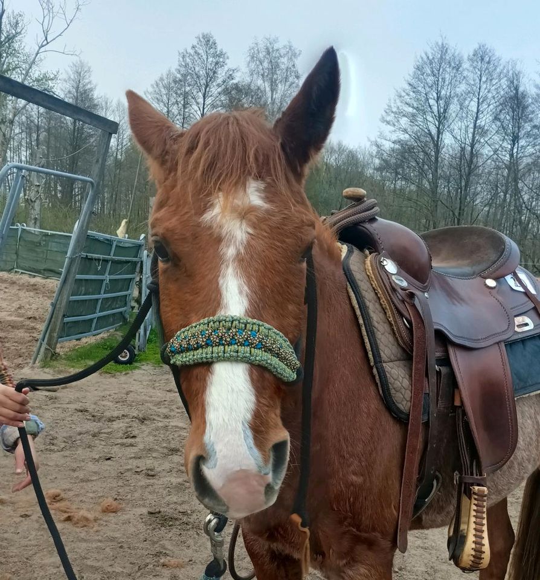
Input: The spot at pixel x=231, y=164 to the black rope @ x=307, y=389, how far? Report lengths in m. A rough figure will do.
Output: 0.4m.
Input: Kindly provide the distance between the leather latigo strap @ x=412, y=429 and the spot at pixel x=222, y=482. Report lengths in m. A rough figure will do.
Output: 0.5m.
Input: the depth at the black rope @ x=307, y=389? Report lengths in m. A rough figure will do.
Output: 1.2m.
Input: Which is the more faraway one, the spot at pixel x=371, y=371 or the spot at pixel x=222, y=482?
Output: The spot at pixel x=371, y=371.
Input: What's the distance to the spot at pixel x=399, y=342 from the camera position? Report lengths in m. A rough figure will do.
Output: 1.4m.
